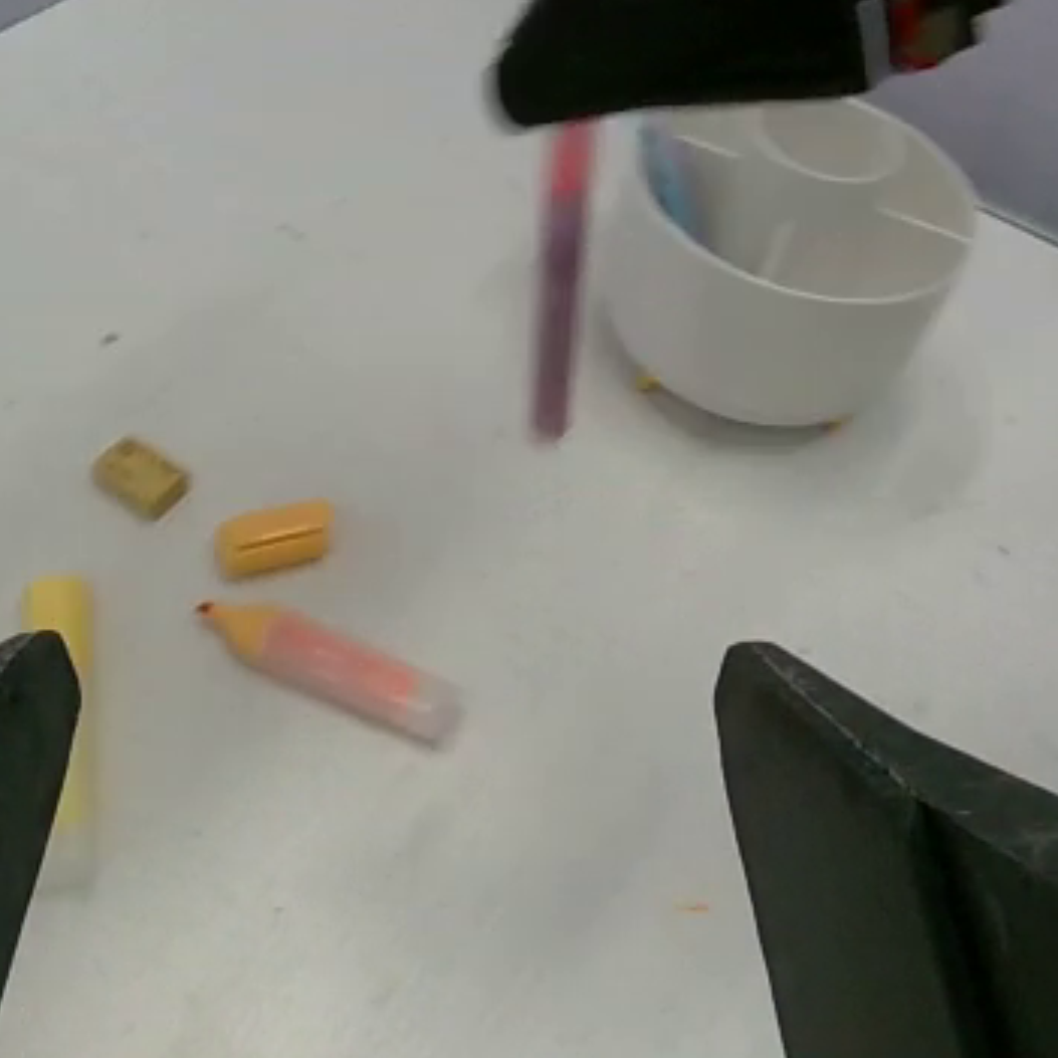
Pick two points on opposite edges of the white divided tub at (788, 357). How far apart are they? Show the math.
Real size: about 13.9 cm
Opposite edges: (616, 202), (939, 310)
Size in the image = sqrt((939 - 616)^2 + (310 - 202)^2) = 341 px
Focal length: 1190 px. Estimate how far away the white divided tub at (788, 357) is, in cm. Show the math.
Distance = focal length * real size / size in the image = 1190 * 13.9 / 341 = 48.5 cm
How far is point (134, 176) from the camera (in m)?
0.602
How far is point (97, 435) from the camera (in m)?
0.500
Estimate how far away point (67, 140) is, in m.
0.613
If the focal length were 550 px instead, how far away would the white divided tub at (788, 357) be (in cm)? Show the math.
Distance = focal length * real size / size in the image = 550 * 13.9 / 341 = 22.4 cm
